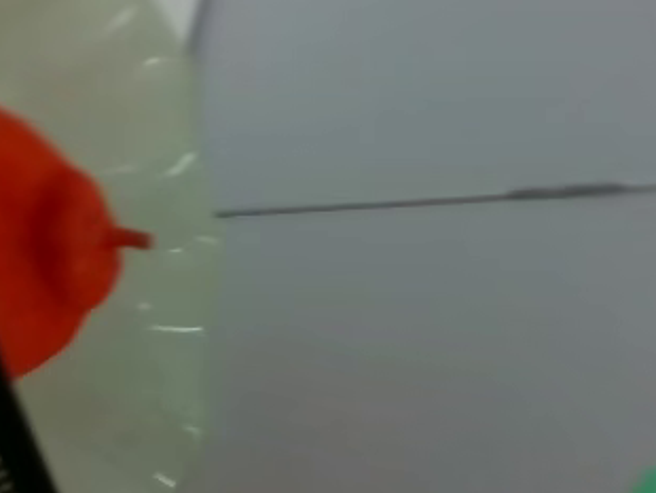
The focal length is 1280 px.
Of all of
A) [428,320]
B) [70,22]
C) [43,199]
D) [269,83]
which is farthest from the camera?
[269,83]

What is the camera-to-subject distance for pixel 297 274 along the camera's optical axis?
0.53 metres

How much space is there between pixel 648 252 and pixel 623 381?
0.06 m

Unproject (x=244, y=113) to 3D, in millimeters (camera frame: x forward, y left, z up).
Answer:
(602, 39, 62)

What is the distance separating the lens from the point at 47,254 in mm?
352

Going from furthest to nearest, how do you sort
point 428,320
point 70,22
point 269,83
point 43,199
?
1. point 269,83
2. point 428,320
3. point 70,22
4. point 43,199

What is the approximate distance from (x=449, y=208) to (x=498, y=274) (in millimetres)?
43

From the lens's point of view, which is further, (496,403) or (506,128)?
(506,128)

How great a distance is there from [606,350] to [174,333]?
0.16 metres

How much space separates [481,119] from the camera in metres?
0.56

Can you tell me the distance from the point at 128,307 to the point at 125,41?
0.10m

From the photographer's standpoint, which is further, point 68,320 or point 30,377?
point 30,377

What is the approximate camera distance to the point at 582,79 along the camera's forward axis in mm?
566

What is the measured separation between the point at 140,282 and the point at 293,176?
11.5 centimetres

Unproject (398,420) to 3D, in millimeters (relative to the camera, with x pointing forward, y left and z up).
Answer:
(467, -26, -64)

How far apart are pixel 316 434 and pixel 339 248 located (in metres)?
0.09

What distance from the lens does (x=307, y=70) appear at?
61.1 centimetres

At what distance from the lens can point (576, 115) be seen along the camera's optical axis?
55.2cm

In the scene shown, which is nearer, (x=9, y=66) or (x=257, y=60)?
(x=9, y=66)

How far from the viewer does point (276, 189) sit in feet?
1.85

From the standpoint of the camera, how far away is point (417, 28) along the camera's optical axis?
615 millimetres

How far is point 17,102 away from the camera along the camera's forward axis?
0.45 m

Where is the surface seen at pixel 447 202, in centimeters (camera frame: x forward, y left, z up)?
(53.6, -5.0, 1.9)
